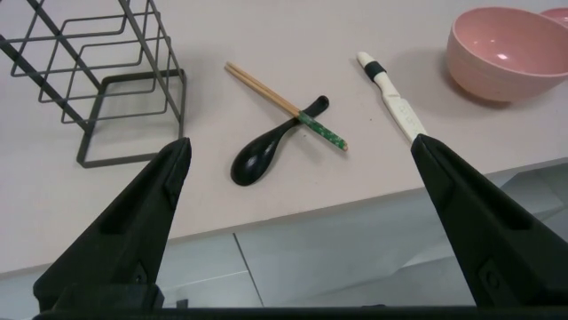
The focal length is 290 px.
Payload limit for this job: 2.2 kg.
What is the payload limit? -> 2.2 kg
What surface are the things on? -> A pale, flat tabletop
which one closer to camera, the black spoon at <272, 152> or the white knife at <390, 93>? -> The nearer one is the black spoon.
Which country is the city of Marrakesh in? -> Marrakesh is in Morocco.
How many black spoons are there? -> One black spoon
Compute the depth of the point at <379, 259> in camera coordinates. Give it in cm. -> Maybe 61.0 cm.
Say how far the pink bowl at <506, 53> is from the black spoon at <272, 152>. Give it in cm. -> About 36.7 cm.
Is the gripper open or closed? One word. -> Open
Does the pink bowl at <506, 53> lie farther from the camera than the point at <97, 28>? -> No.
